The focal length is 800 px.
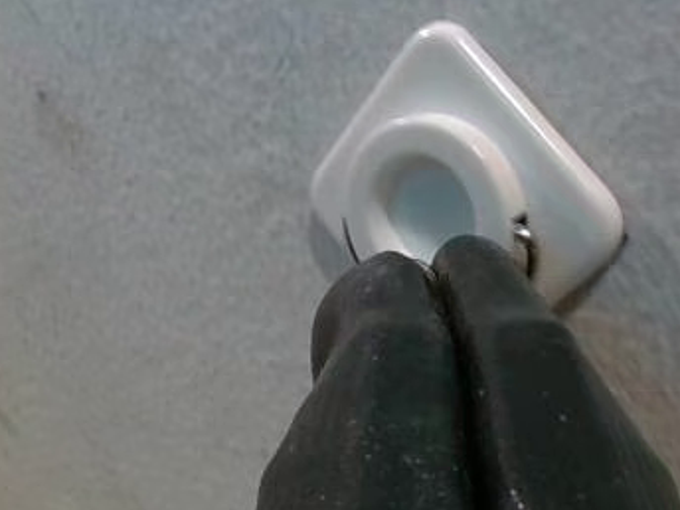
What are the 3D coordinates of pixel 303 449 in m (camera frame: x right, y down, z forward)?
(-0.003, 0.016, 0.064)

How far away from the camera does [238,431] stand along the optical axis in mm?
182

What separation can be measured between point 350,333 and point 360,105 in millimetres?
59

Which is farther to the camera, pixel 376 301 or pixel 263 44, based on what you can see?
pixel 263 44

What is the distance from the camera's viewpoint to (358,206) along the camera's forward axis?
127mm

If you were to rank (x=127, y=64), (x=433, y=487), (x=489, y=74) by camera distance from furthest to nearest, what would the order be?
(x=127, y=64) > (x=489, y=74) > (x=433, y=487)

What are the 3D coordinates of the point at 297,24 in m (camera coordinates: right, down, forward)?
(-0.007, -0.039, 0.137)

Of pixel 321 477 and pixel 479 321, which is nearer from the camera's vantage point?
pixel 321 477

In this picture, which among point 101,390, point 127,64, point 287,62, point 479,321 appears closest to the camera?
point 479,321

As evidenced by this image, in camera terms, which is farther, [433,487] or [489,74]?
[489,74]

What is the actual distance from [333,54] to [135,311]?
91mm

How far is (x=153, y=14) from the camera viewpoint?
0.531 feet

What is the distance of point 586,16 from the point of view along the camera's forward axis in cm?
10.3

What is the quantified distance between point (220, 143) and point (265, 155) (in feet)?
0.043

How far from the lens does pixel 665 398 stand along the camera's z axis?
0.360 ft

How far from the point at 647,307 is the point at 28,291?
0.179m

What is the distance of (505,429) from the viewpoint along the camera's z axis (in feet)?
0.210

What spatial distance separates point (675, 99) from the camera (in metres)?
0.098

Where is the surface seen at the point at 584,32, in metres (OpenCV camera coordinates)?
(0.032, -0.029, 0.104)

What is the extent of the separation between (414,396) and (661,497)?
0.021 meters

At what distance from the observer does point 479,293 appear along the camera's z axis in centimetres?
9.8

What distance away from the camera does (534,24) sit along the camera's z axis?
0.108m

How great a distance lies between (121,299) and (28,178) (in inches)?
1.72
